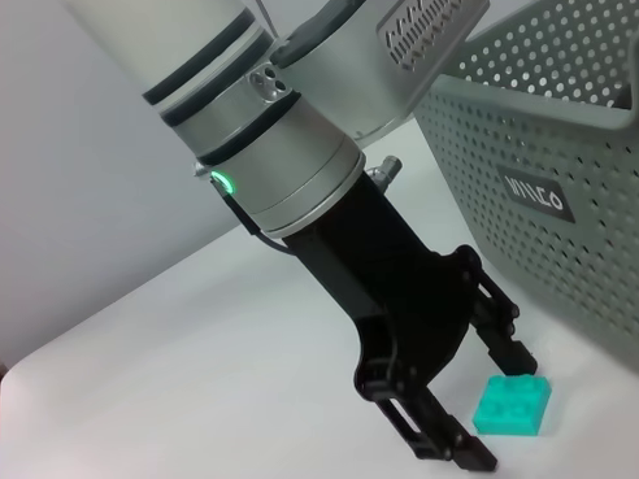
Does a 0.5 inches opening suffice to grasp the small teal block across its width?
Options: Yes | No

No

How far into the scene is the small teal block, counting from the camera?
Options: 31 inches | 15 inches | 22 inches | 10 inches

15 inches

